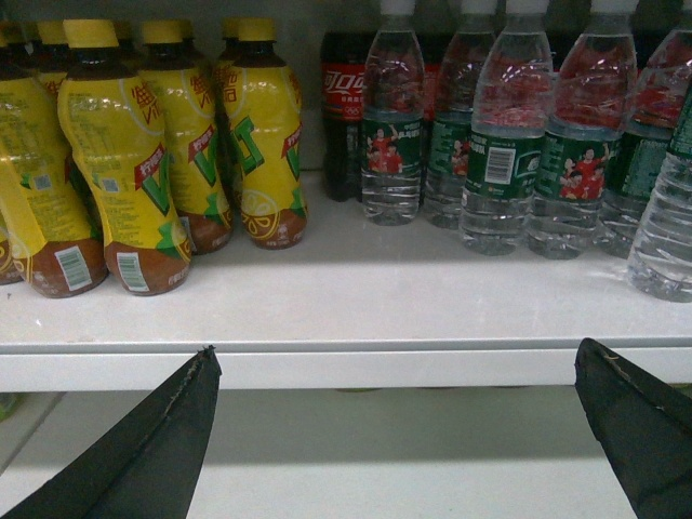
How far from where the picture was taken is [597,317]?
34.6 cm

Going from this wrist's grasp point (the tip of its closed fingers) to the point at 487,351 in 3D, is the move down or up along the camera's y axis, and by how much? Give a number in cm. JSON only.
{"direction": "down", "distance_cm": 3.7}

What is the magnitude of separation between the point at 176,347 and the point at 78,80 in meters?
0.196

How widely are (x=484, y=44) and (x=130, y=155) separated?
321 millimetres

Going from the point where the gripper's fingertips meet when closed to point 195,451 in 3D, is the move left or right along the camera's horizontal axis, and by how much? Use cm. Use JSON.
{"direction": "left", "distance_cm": 4.1}

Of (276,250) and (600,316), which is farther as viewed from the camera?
(276,250)

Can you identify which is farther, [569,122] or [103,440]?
[569,122]

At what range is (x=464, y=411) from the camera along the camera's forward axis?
0.585 meters

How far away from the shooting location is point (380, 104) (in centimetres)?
42.9

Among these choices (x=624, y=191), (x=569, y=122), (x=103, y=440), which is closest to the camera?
(x=103, y=440)

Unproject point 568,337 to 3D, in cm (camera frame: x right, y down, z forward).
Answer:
(16.0, 5.0, 32.6)

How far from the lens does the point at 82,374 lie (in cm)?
32.1

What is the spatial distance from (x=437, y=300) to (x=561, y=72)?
0.718 feet

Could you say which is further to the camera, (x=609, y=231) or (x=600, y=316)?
(x=609, y=231)

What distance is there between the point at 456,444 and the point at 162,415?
527mm

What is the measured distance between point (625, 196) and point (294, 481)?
1.503 feet

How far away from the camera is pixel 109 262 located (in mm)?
355

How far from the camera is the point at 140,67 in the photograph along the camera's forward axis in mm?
333

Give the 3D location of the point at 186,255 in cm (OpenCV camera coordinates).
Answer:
(-14.9, -1.4, 38.3)

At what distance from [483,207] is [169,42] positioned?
306 mm

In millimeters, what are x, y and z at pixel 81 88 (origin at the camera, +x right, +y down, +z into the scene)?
(-183, -123, 288)

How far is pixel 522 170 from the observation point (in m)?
0.385

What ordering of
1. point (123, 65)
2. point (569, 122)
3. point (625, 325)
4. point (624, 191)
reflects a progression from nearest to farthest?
point (123, 65), point (625, 325), point (569, 122), point (624, 191)

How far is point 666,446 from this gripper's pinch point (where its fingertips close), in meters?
0.053

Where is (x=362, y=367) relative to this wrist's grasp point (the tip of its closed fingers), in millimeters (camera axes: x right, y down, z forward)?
(-4, 49, 224)

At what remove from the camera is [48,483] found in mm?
62

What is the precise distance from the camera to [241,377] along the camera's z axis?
32.5 centimetres
